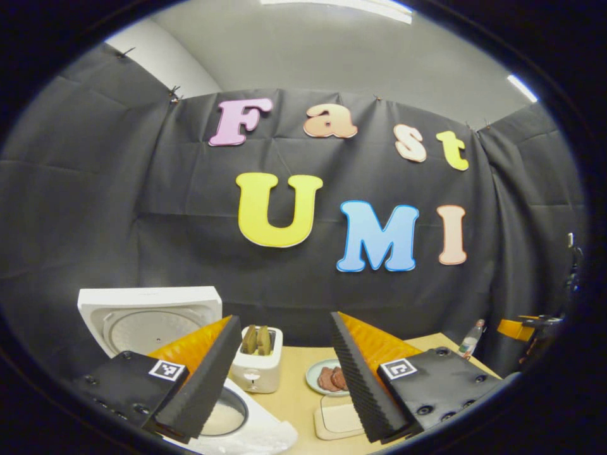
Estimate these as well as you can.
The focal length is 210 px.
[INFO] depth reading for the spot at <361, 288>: 0.778 m
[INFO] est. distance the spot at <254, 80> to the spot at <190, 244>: 2.591 m
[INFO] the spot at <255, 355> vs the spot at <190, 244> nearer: the spot at <255, 355>
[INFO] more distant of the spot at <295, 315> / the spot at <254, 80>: the spot at <254, 80>
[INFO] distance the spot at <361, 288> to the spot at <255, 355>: 0.519 m
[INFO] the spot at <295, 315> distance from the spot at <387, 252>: 0.486 m
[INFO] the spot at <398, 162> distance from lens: 0.829 m
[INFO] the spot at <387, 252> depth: 0.797 m
